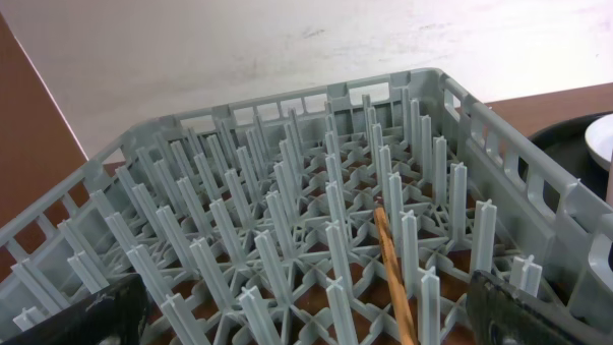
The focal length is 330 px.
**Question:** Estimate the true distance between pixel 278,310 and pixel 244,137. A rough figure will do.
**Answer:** 329 millimetres

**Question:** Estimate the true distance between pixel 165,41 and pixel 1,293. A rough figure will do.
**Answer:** 435 millimetres

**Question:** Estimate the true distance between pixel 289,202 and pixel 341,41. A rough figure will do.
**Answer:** 316 millimetres

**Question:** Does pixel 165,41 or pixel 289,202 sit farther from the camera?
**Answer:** Pixel 165,41

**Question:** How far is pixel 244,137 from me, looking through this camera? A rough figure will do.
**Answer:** 543 millimetres

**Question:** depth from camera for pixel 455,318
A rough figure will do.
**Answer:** 236 millimetres

